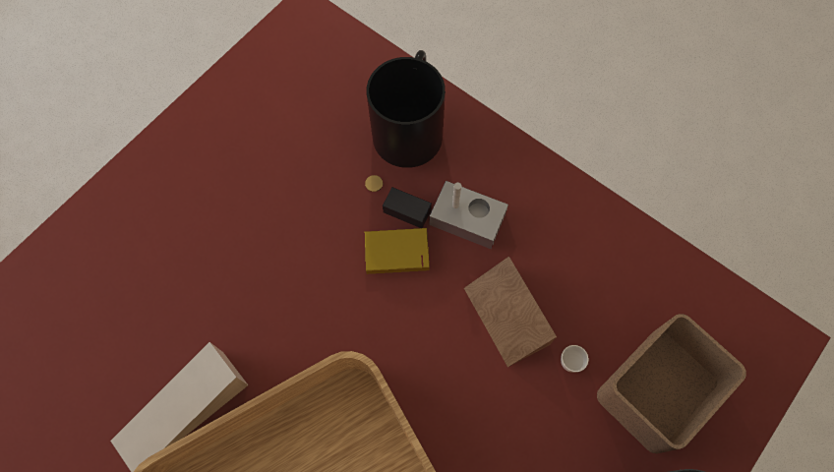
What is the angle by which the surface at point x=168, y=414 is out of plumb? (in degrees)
70°
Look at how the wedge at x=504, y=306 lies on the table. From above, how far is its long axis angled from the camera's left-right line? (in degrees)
63°
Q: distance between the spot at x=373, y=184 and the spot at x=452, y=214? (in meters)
0.115 metres
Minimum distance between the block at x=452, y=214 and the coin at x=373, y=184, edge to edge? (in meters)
0.075 metres
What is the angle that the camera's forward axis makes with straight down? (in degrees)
21°
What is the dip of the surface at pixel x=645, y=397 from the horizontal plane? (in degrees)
0°
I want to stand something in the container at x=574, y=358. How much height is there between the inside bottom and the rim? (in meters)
0.013 metres
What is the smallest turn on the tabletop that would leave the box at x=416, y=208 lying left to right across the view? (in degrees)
24°
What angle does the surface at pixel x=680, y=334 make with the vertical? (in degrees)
0°
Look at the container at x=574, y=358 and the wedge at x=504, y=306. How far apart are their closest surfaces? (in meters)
0.015 metres
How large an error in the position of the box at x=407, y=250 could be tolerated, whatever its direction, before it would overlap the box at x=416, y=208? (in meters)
0.004 metres
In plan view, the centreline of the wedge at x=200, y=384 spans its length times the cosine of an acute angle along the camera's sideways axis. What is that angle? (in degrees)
41°
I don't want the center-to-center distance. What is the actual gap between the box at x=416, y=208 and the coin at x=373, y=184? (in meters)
0.017 metres
